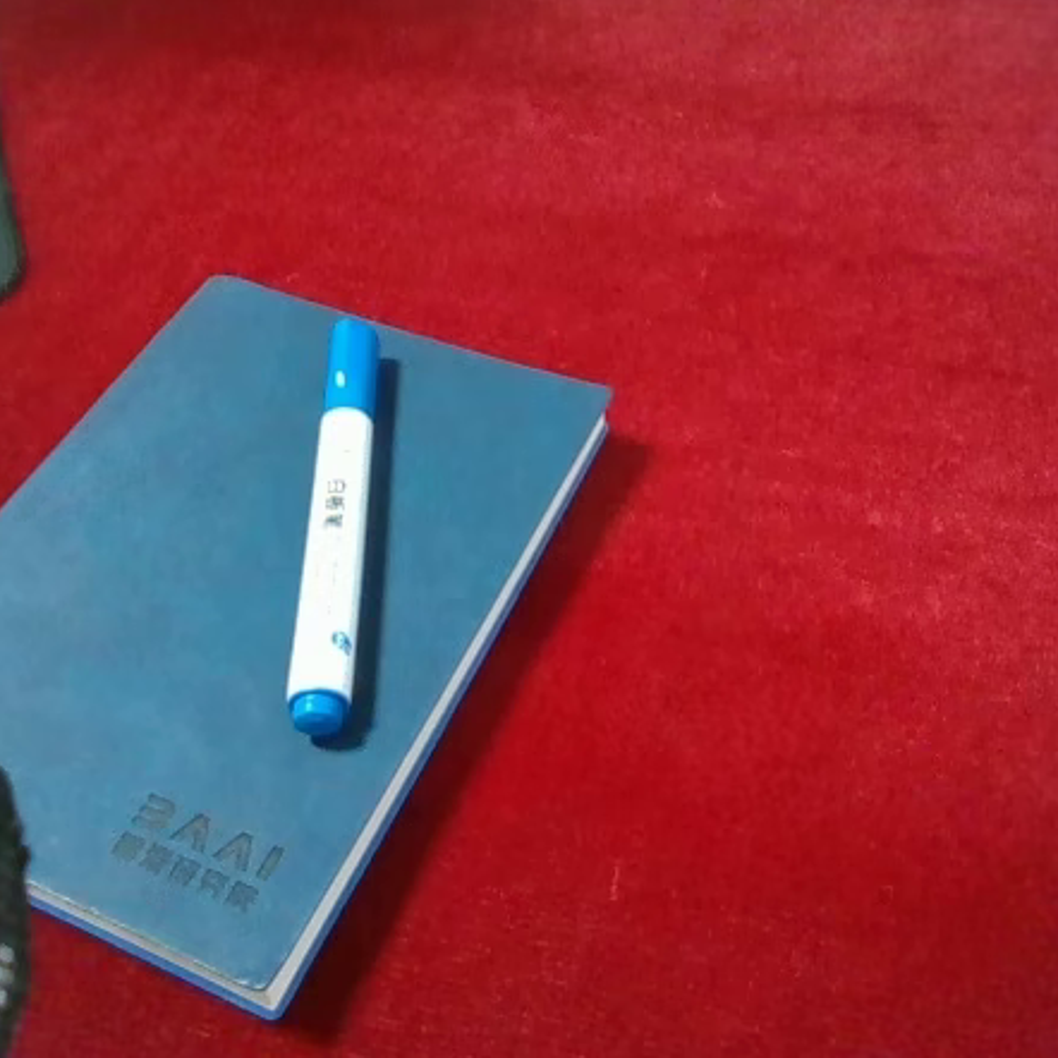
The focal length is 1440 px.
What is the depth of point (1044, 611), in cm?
42.7
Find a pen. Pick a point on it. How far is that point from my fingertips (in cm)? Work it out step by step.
Where the fingertips would meet: pixel (580, 863), depth ≈ 12.0 cm
Pen: pixel (319, 692), depth ≈ 37.4 cm
Forward = object depth − fingertip depth = 37.4 − 12.0 = 25.4 cm
Right of the fingertips ≈ -5.8 cm
Down from the fingertips ≈ 2.1 cm
Straight-line distance = √(forward² + right² + down²) = √(25.4² + (-5.8)² + 2.1²) = 26.1 cm
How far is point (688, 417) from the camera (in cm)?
47.9
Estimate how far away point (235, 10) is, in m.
0.635
